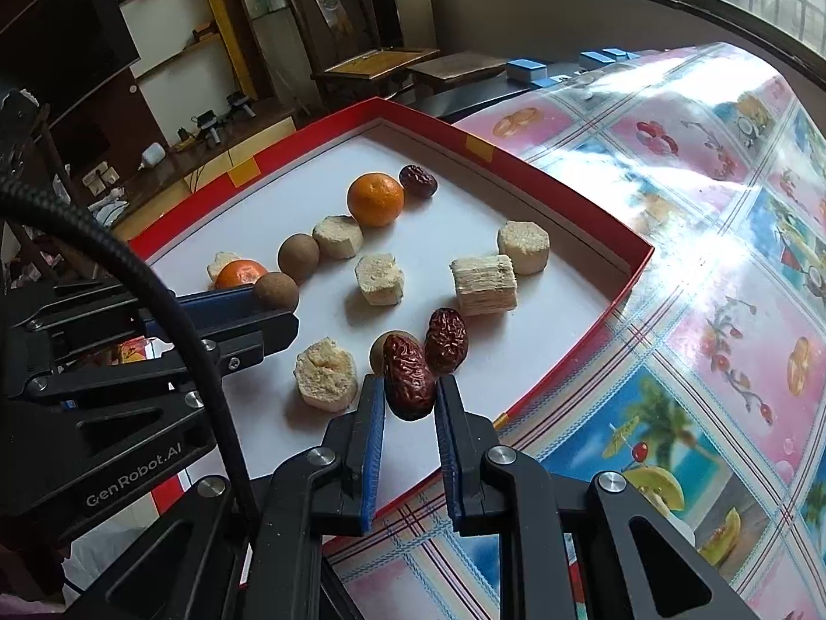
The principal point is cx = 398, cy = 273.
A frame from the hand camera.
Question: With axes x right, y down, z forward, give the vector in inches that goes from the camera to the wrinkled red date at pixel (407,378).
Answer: (0.1, 1.1, 4.7)

